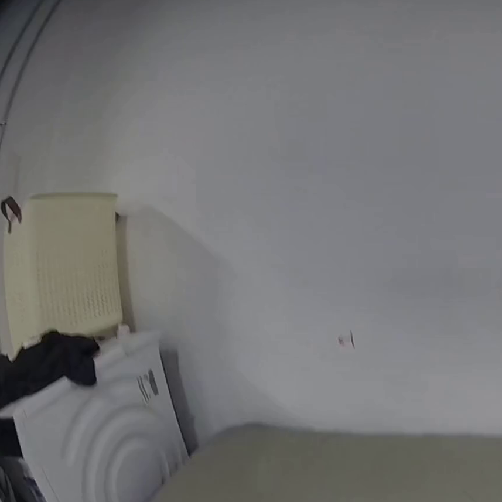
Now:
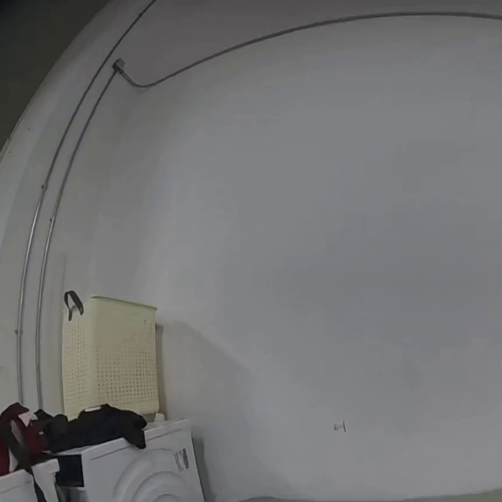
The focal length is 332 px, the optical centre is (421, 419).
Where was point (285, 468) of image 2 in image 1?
[276, 387]
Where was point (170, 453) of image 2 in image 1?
[132, 380]
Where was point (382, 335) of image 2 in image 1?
[413, 225]
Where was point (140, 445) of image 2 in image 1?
[90, 382]
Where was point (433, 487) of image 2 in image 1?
[455, 422]
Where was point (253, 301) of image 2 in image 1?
[241, 176]
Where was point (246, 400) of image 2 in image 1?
[228, 303]
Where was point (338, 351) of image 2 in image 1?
[351, 242]
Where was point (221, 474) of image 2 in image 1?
[200, 393]
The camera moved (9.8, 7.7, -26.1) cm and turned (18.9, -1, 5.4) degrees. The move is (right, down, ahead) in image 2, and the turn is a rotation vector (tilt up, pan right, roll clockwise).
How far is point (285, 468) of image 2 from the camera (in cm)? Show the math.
Same point in image 1: (276, 387)
Lens distortion: too large to triangulate
Estimated depth ≈ 124.7 cm
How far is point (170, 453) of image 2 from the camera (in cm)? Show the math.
Same point in image 1: (132, 380)
Lens distortion: too large to triangulate
Estimated depth ≈ 94.9 cm
